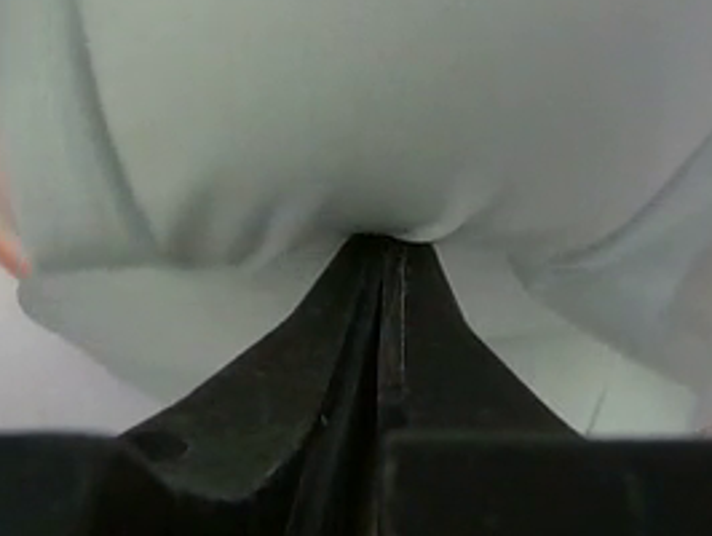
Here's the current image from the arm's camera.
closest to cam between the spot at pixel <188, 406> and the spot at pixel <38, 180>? spot at pixel <188, 406>
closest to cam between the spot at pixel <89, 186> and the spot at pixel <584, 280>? spot at pixel <89, 186>
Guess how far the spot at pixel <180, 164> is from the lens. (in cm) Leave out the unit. 12.9
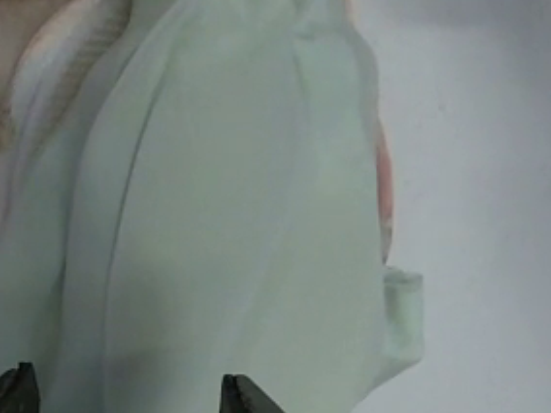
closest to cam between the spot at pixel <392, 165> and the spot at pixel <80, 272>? spot at pixel <80, 272>
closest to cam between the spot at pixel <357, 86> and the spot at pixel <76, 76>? spot at pixel <76, 76>
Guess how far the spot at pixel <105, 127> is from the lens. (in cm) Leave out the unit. 17.1
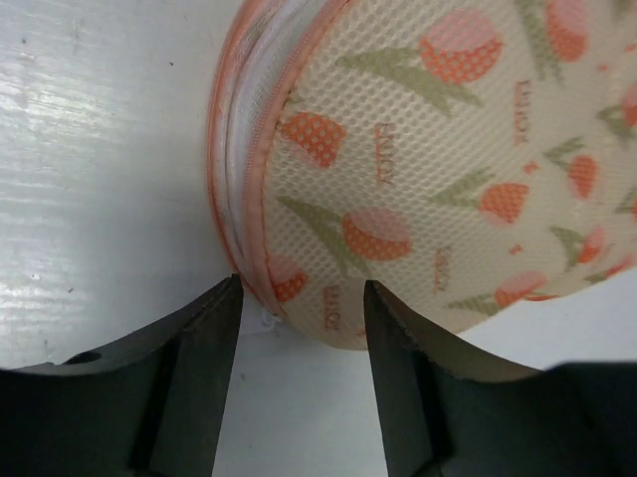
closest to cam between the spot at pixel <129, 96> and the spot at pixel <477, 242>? spot at pixel <129, 96>
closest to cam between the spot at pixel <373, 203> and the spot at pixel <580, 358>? spot at pixel <373, 203>
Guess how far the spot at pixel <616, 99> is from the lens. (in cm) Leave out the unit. 17.3
